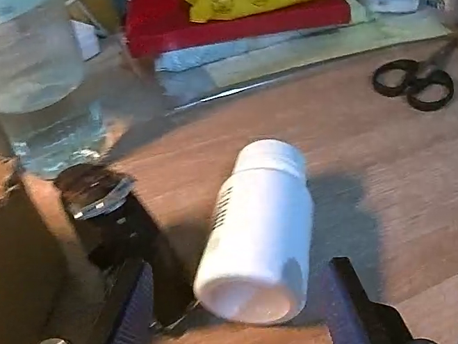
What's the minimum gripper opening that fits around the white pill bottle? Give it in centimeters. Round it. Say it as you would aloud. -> four centimetres
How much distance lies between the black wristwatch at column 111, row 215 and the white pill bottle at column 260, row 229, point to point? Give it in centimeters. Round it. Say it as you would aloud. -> five centimetres
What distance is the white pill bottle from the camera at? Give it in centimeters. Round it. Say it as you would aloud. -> sixteen centimetres
